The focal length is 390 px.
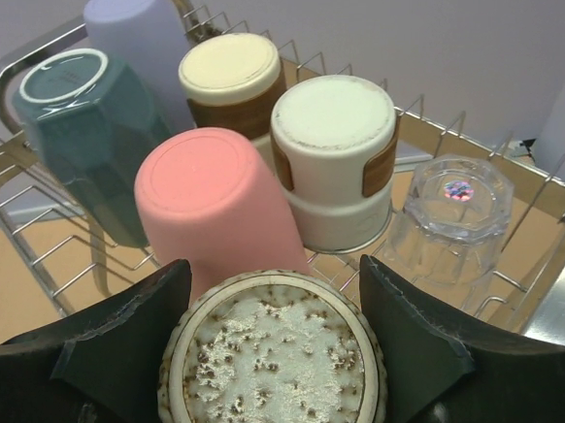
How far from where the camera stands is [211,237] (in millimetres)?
148

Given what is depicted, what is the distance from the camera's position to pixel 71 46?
0.316m

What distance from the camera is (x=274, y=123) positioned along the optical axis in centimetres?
19.7

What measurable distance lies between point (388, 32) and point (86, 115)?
458 millimetres

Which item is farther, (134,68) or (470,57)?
(470,57)

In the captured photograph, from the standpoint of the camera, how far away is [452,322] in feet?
0.267

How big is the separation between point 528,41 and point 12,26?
69.9 centimetres

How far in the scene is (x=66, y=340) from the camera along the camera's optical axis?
0.226 feet

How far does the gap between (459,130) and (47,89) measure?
1.972ft

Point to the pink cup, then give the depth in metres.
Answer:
(218, 195), 0.146 metres

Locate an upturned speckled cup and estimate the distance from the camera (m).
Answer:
(272, 370), 0.094 m

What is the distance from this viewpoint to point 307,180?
0.198 metres

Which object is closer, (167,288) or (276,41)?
(167,288)

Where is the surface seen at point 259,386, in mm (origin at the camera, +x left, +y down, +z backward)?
(6, 43, -92)

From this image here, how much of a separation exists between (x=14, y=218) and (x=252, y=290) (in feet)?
2.821

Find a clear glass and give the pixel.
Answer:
(451, 215)

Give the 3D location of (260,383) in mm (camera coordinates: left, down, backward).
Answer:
(5, 42, -93)

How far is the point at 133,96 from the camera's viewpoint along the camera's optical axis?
0.661 feet

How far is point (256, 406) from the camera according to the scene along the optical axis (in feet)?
0.294

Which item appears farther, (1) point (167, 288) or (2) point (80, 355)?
(1) point (167, 288)
